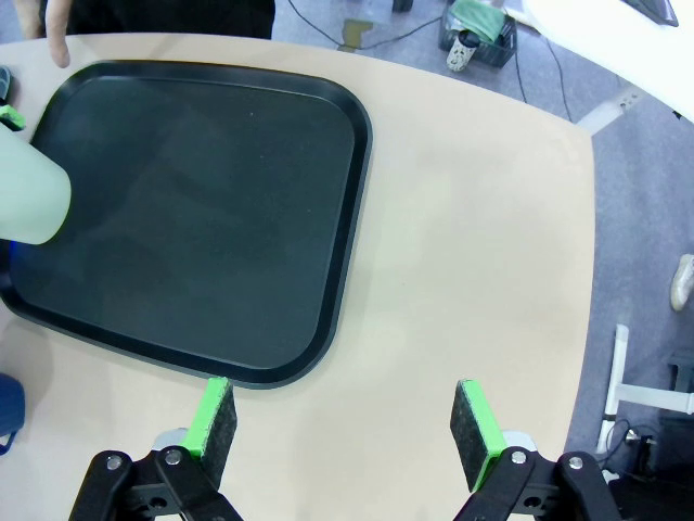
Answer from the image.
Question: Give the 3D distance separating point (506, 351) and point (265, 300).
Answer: Best guess: 21.0 centimeters.

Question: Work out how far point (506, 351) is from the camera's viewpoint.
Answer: Depth: 31.9 centimeters.

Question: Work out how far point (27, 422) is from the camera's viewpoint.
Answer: Roughly 26.8 centimeters from the viewpoint.

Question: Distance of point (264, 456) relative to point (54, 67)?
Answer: Somewhere around 47.6 centimeters.

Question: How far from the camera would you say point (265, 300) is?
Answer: Point (265, 300) sits about 30.3 centimeters away.

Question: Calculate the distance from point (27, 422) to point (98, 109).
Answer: roughly 32.1 centimeters

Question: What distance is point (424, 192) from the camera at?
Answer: About 33.1 centimeters.

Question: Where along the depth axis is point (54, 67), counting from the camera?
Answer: About 31.8 centimeters from the camera.

